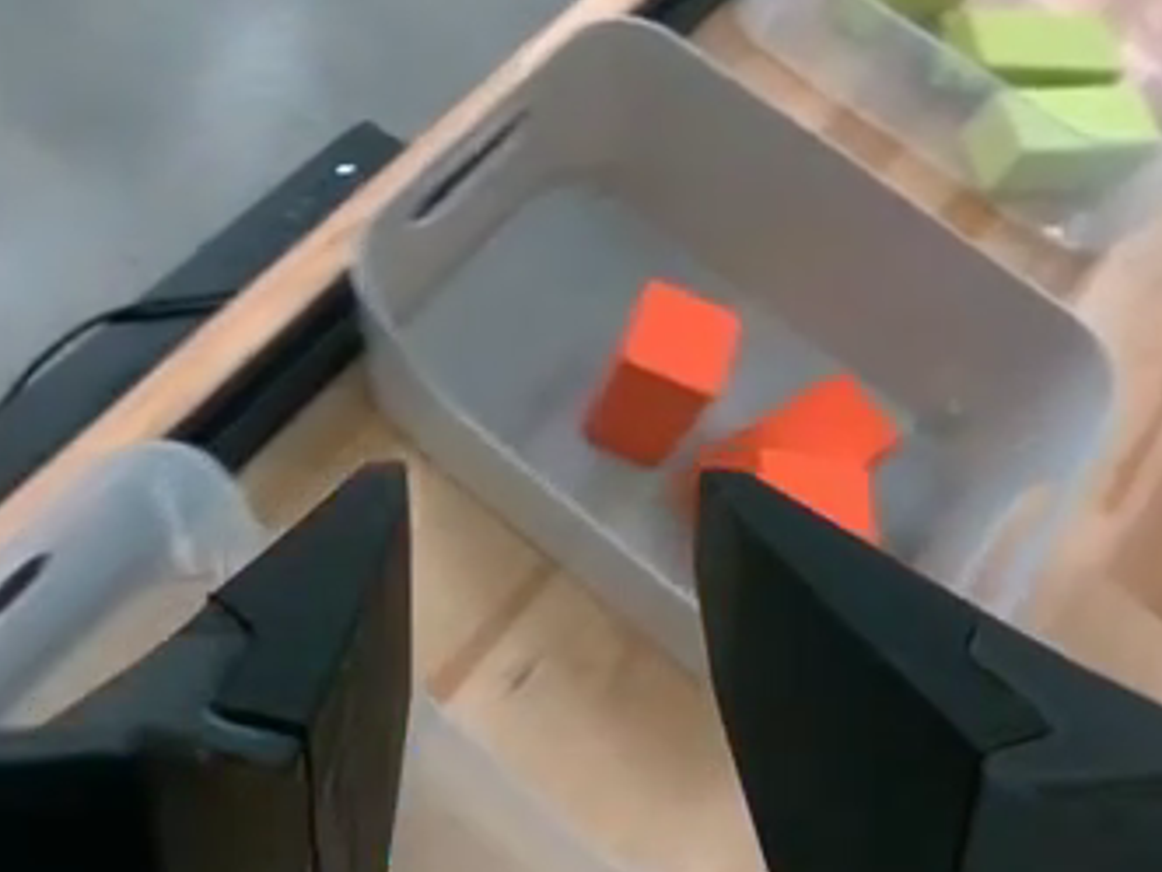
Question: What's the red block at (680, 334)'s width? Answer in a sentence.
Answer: The true width of the red block at (680, 334) is 1 inch.

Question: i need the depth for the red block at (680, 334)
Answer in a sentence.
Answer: The red block at (680, 334) lies at roughly 13 inches from the camera.

